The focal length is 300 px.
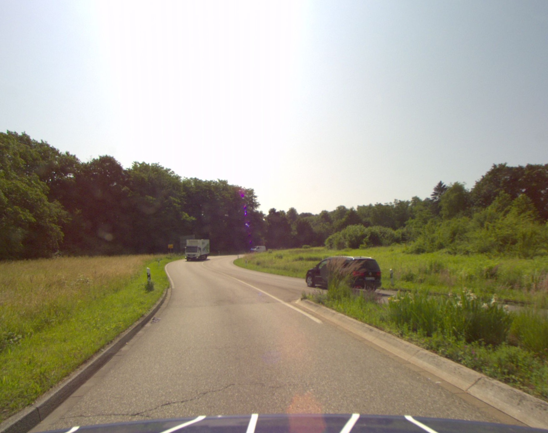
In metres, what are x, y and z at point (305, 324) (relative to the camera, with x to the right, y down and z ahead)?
(0.74, 2.65, 7.03)

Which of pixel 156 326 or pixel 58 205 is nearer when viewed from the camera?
pixel 156 326

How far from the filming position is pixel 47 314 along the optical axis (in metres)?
6.46

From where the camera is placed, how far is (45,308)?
6.71m

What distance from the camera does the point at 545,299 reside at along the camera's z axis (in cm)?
441

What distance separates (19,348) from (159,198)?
228ft

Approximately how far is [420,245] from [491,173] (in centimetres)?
6450

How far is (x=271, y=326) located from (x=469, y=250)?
948 inches

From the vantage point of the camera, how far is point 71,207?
55715 mm

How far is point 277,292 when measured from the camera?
1377 cm

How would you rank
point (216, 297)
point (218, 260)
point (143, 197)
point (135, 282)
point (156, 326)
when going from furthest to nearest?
point (143, 197) > point (218, 260) > point (135, 282) > point (216, 297) > point (156, 326)

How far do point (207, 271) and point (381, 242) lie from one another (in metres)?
31.8

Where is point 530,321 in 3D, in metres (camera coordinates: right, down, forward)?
(3.96, 1.65, 4.70)

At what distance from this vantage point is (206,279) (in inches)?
798

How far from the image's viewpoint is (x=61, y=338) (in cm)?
558

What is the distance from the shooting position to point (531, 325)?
4.40 m

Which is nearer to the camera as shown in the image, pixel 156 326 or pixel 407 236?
pixel 156 326

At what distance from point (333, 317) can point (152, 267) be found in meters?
27.5

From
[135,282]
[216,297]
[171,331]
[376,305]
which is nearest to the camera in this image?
[171,331]

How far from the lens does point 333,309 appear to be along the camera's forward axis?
319 inches

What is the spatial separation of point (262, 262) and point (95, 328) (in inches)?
1179

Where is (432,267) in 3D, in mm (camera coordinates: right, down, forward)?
(8704, 2922, 16872)
